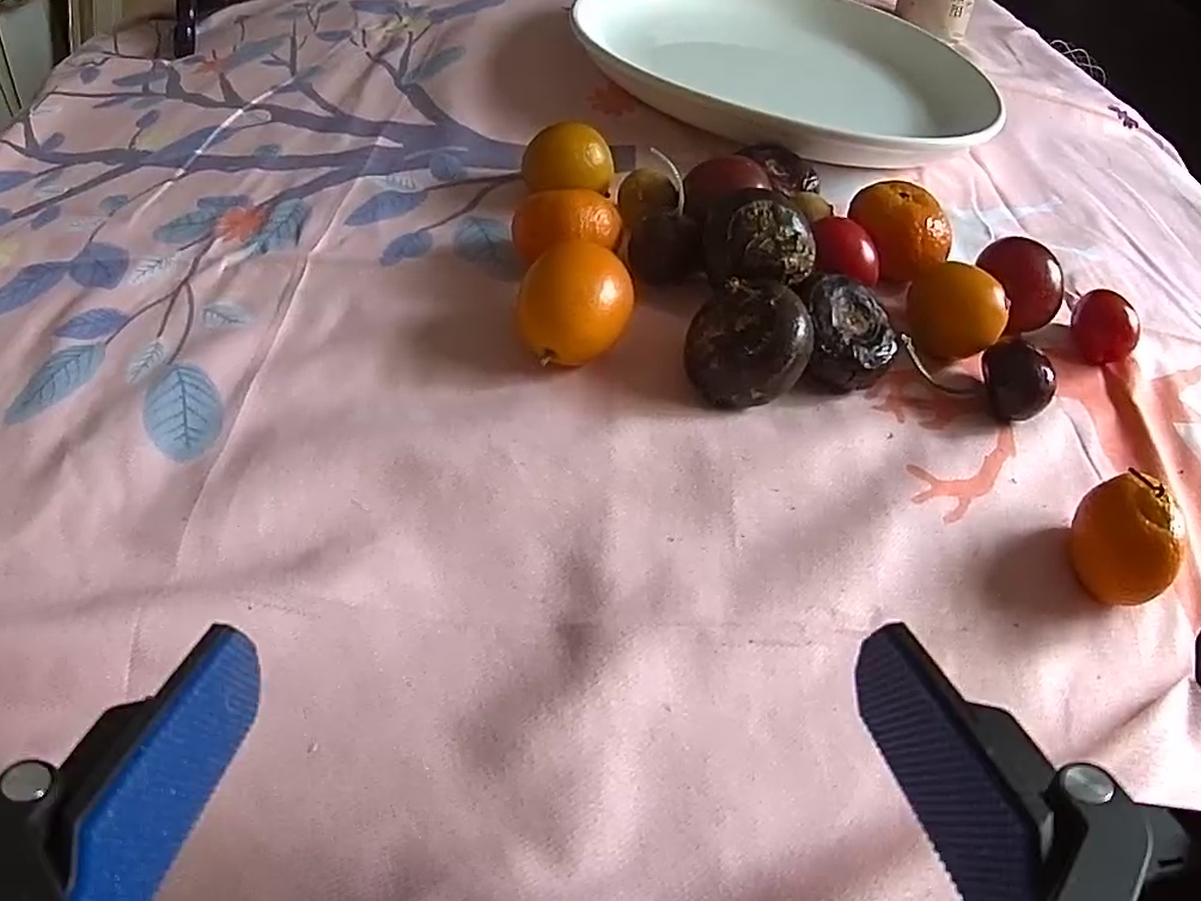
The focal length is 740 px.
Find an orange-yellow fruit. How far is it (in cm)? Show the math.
Position in the image: (578, 293)
Opposite edges: (575, 242), (575, 365)
Apparent span = 365 - 242 = 123 px
Real span ~ 3.9 cm
Distance = focal length * real span / apparent span = 740 * 3.9 / 123 = 23.5 cm
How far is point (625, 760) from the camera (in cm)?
15.2
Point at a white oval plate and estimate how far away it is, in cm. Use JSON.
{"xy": [830, 77], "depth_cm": 40.0}
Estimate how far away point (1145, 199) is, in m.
0.34
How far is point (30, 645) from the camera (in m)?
0.16
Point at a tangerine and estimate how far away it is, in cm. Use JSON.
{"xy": [903, 218], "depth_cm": 25.4}
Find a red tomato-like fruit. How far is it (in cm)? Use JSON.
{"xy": [1023, 266], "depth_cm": 23.9}
